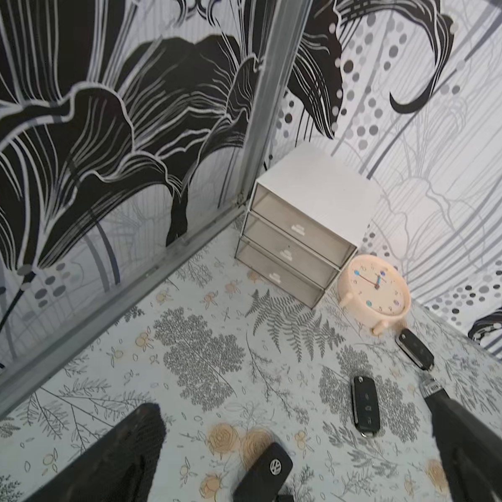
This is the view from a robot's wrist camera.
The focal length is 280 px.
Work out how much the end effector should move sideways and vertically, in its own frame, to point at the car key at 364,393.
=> It's 4 inches right and 10 inches down in the gripper's frame.
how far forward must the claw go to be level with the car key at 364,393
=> That'd be 8 inches.
